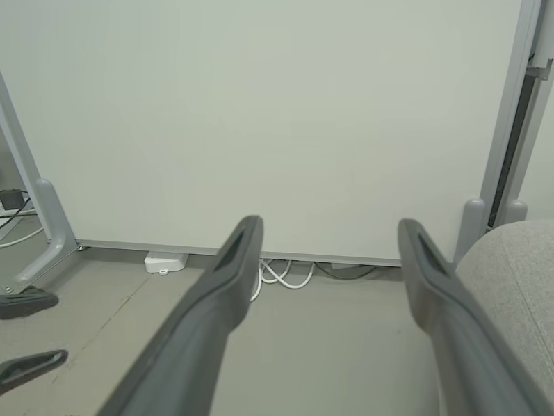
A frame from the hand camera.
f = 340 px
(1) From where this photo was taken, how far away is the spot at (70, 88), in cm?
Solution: 73.7
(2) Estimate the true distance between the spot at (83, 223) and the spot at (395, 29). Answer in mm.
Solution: 835
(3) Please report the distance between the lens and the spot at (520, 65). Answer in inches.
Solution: 19.7
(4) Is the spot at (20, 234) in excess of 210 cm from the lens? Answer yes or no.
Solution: no
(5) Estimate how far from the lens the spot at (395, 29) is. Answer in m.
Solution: 0.529
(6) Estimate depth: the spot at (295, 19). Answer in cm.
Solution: 56.4
